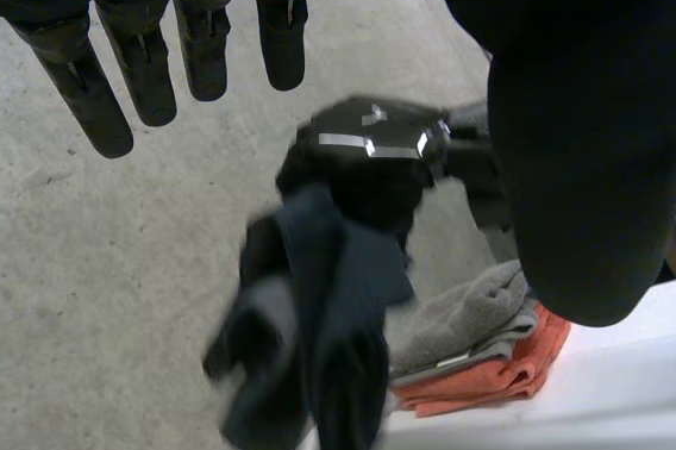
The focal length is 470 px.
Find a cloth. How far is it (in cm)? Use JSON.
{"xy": [498, 380], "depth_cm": 53.8}
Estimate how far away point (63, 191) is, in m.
0.673
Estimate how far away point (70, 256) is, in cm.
64.8
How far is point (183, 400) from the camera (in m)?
0.687
